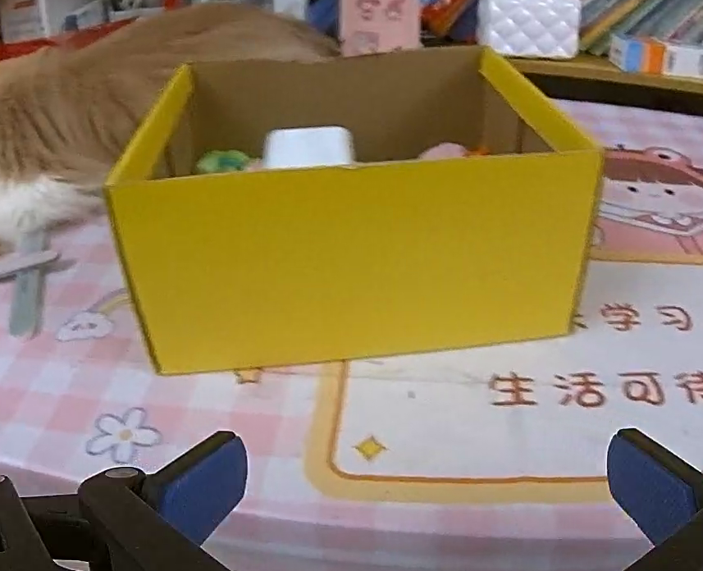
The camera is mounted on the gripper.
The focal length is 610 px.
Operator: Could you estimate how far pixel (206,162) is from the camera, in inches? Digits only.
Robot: 17.9
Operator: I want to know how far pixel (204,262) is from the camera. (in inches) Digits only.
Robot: 11.4
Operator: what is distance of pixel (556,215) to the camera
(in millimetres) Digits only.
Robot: 291
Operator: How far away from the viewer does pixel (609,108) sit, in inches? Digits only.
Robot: 26.6
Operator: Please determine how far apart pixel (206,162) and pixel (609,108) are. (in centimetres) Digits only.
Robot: 49.2
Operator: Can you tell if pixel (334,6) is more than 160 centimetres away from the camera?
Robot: no
